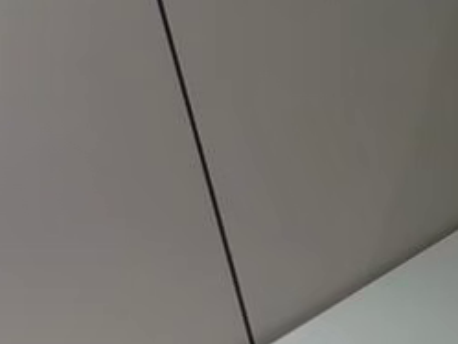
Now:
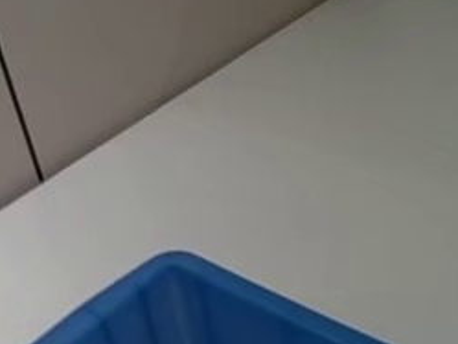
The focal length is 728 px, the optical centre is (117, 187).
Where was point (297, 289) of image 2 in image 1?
out of view
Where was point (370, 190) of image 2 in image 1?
out of view
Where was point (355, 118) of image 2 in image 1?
out of view
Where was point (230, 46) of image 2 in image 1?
[439, 225]
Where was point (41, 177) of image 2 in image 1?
out of view
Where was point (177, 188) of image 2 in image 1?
out of view
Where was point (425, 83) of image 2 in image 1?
out of view
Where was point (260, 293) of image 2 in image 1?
out of view
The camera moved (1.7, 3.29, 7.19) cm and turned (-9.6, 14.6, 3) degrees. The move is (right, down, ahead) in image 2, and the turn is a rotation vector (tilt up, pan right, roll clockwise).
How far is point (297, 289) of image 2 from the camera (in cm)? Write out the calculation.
Match in image 1: out of view, so can't triangulate
Estimated depth ~ 39.3 cm
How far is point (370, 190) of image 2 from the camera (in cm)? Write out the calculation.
Match in image 1: out of view, so can't triangulate
Estimated depth ~ 45.4 cm
